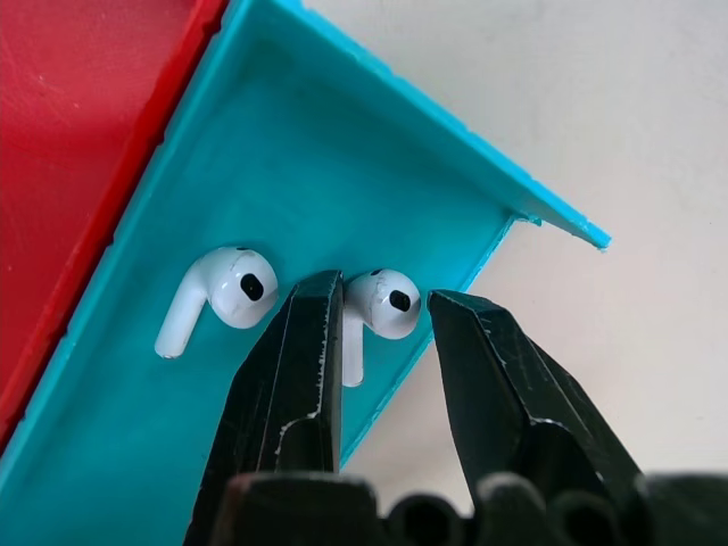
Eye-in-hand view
(1) Tell me: the shallow cyan tray at (284,147) or point (181,61), which is nearer the camera?
Solution: Point (181,61).
(2) Can you tell if point (412,185) is more than 3 in away from the camera? Return a boolean.
Solution: True
(3) What distance is point (99,441) from the camera at? No need to be exact.
Solution: Around 4 in.
(4) Can you measure point (364,183) to point (373,364)? No need to be exact.
Solution: Around 2 in.
